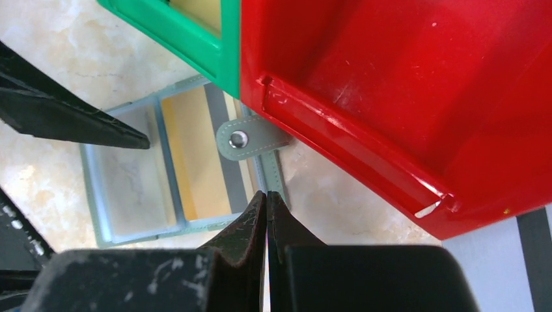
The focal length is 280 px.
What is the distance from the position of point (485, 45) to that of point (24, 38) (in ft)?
1.14

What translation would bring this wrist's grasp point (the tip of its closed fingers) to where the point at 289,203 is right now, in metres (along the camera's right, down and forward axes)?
(0.013, 0.008, 0.028)

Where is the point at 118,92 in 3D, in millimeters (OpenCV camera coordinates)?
(-122, -50, 215)

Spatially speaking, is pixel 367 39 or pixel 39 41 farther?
pixel 39 41

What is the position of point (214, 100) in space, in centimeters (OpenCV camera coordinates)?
(-4.0, -3.7, 18.3)

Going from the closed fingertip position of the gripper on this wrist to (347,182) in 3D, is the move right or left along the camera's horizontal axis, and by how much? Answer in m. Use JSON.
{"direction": "right", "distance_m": 0.046}

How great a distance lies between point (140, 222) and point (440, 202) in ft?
0.63

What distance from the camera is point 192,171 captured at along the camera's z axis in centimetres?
19.0

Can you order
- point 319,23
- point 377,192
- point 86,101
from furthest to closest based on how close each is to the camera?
point 86,101
point 319,23
point 377,192

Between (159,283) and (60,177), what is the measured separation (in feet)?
0.87

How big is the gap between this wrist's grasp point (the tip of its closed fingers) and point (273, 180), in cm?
3.1

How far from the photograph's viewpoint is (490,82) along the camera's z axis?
0.462ft

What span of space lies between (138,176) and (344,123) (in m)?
0.15

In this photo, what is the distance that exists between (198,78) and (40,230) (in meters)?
0.20

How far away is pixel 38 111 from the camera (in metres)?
0.14

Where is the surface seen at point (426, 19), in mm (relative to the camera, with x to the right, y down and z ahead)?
(80, -74, 149)

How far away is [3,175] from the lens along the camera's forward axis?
25.8cm

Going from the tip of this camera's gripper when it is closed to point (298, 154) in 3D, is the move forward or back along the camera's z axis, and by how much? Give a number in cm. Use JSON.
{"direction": "forward", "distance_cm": 2.5}

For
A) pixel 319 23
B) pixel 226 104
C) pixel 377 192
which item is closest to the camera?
pixel 377 192

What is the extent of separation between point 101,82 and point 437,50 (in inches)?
9.24

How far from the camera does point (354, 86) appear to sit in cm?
16.1

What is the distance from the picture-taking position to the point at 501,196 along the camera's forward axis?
3.72 inches

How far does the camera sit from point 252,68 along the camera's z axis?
125mm

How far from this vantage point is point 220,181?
187mm

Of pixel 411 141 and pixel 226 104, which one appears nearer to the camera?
pixel 411 141

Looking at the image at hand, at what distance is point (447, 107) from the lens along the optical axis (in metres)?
0.15
